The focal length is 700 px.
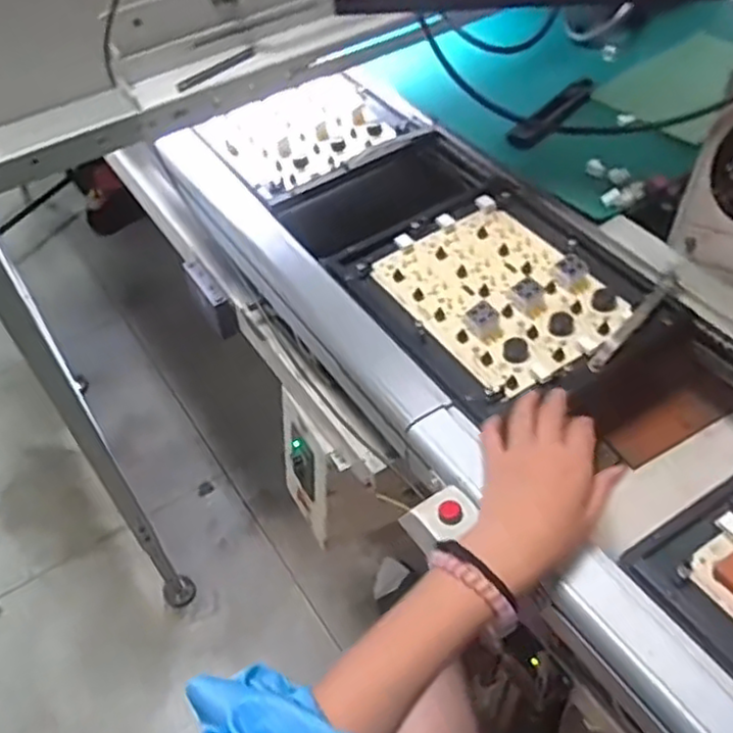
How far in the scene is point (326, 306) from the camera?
27.25 inches

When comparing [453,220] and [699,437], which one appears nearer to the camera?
[699,437]

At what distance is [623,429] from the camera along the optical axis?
2.279ft

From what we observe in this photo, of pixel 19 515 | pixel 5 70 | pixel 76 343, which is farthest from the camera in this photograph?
pixel 76 343

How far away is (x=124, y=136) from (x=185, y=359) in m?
1.022

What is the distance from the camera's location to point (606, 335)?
2.092 ft

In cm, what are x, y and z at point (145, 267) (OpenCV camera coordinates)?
(-58.2, -25.3, 184.4)

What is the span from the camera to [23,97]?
2.208 ft

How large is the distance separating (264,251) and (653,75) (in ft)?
1.989

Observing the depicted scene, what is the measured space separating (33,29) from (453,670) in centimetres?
72.4

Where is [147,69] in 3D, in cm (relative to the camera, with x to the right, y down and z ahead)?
(-21.7, -28.9, 71.1)

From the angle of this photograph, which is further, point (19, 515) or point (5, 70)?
point (19, 515)

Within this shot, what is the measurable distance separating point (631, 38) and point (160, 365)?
3.867 ft

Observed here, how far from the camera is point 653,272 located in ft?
2.257

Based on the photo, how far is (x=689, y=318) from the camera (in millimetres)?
660

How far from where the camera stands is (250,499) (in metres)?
1.408

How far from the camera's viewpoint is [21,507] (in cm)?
143.9

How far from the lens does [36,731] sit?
109.3cm

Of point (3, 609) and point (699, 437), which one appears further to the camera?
point (3, 609)

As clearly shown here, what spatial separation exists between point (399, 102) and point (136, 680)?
40.13 inches

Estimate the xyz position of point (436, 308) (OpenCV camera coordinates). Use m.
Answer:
(0.066, -0.053, 0.683)

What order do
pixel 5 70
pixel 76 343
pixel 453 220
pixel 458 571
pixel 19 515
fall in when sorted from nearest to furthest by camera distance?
pixel 458 571 < pixel 5 70 < pixel 453 220 < pixel 19 515 < pixel 76 343

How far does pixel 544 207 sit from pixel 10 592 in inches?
46.71
